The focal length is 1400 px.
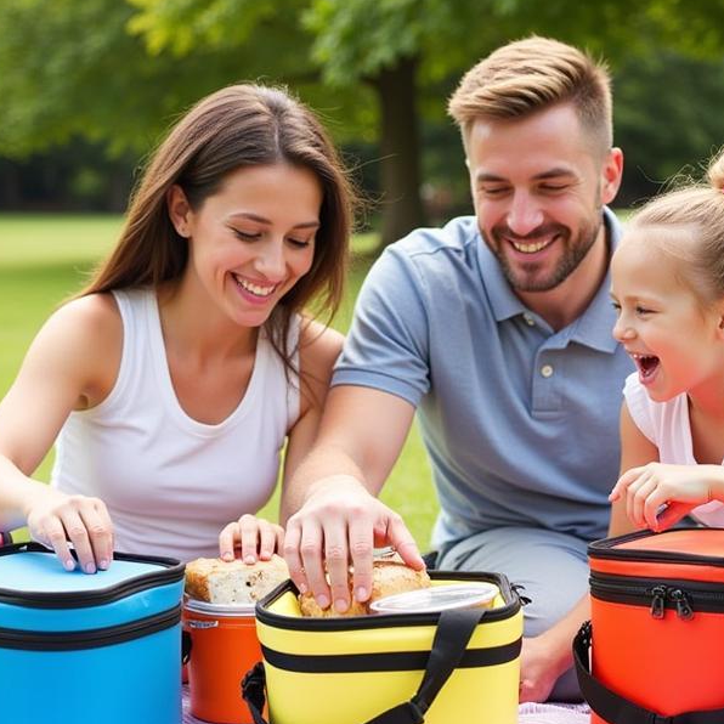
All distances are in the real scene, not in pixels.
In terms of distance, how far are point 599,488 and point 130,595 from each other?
1.74 meters

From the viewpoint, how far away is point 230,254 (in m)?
3.84

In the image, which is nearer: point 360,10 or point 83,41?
point 360,10

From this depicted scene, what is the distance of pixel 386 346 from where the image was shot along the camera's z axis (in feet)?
13.6

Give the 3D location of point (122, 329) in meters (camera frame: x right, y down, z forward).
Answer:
(-0.69, -0.09, 4.02)

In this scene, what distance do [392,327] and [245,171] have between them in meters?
0.68

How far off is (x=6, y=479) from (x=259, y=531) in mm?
657

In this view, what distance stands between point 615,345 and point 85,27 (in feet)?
71.8

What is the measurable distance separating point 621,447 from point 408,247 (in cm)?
90

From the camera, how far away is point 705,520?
3728 mm

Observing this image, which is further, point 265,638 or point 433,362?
point 433,362

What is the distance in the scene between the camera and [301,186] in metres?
3.88

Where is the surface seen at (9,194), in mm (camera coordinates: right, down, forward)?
(-17172, -8123, 67896)

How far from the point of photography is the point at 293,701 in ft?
9.89

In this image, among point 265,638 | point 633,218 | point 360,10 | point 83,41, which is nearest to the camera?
point 265,638

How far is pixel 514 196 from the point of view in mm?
4086

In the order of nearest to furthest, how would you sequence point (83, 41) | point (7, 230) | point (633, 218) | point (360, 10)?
point (633, 218) < point (360, 10) < point (83, 41) < point (7, 230)

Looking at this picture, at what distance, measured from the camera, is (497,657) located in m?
3.01

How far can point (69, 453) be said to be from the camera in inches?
165

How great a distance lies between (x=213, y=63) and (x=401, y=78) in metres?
3.66

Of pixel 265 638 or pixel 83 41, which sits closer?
pixel 265 638

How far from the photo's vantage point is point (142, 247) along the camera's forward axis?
408 cm

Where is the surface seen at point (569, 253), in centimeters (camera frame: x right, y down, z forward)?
(61, -32, 416)
